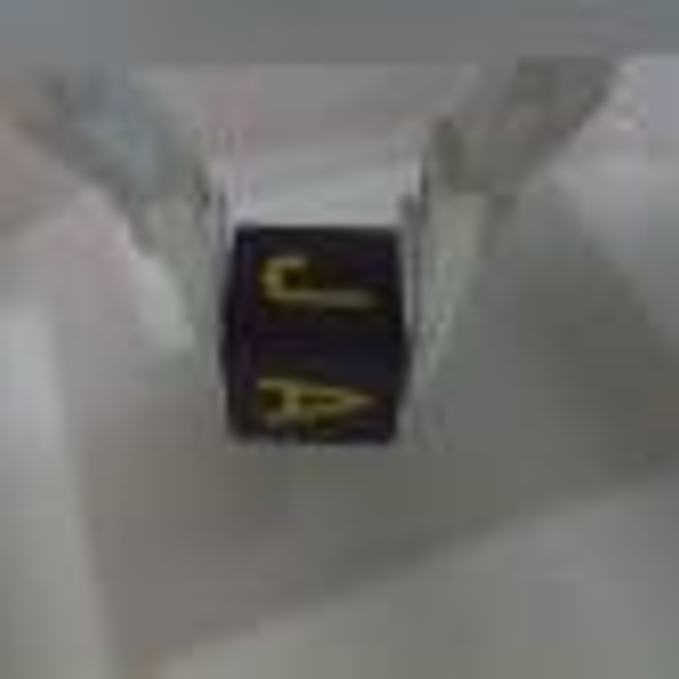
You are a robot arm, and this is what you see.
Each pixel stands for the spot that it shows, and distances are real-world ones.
distance point x=125, y=367 to point x=222, y=157 ... 8.3 cm
point x=149, y=359 z-depth ... 21.9 cm
point x=222, y=157 vs point x=513, y=561 depth delta ... 8.0 cm
closer: point x=270, y=189 or point x=125, y=367 ... point x=125, y=367
